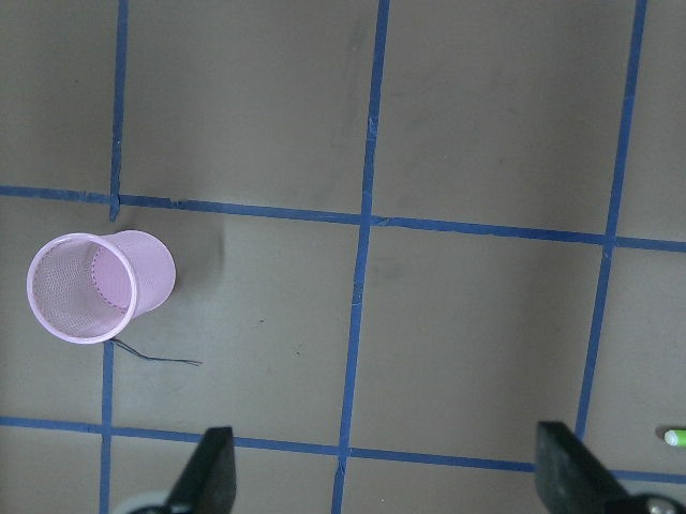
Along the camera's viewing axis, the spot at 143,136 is 0.475 metres out.
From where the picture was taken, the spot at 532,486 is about 0.514 metres away.
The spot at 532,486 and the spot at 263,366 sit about 0.306 metres from each other.
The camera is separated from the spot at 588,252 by 0.484 metres.
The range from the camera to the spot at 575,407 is 0.503 metres.
